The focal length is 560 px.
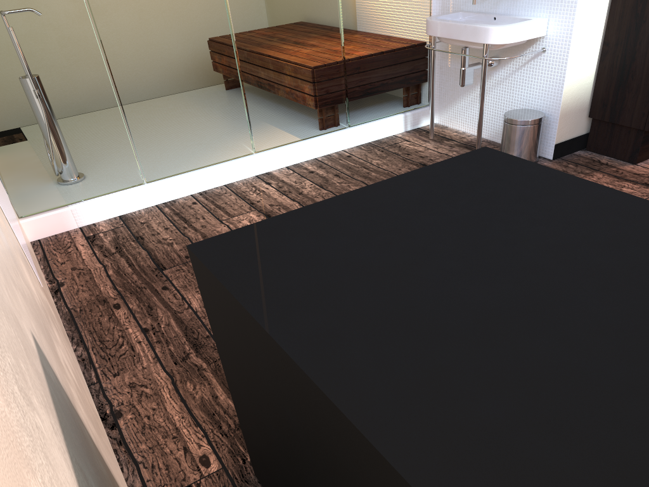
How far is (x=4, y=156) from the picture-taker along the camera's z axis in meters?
2.71

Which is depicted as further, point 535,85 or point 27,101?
point 535,85

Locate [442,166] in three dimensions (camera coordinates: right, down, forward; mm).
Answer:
(278, -236, 1330)

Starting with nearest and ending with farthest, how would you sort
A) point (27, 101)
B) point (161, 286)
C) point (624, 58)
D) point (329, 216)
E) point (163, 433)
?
point (329, 216) < point (163, 433) < point (161, 286) < point (27, 101) < point (624, 58)

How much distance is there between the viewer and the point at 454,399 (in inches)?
27.7

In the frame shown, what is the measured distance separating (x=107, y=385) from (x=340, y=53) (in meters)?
2.41

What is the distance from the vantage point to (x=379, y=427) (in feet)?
2.22

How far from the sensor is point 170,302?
2.34 m

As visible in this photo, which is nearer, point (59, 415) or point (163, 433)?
point (59, 415)

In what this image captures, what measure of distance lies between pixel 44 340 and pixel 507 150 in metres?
2.75

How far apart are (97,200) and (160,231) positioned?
42cm

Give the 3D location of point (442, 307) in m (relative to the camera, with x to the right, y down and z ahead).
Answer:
(0.18, 0.06, 0.86)

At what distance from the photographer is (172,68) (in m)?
2.94

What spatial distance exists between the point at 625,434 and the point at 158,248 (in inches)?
95.5

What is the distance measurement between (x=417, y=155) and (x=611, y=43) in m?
1.19

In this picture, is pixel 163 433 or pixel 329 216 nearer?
pixel 329 216

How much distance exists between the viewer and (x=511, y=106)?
3.40 m

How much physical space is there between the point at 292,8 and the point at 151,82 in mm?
899

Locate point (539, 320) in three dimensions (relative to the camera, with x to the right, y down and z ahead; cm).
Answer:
(31, 8, 81)

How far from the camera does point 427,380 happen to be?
0.73 m

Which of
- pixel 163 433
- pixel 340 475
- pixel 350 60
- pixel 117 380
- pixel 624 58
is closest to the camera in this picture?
pixel 340 475

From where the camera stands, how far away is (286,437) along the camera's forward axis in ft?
3.41

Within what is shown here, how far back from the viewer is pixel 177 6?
9.28ft
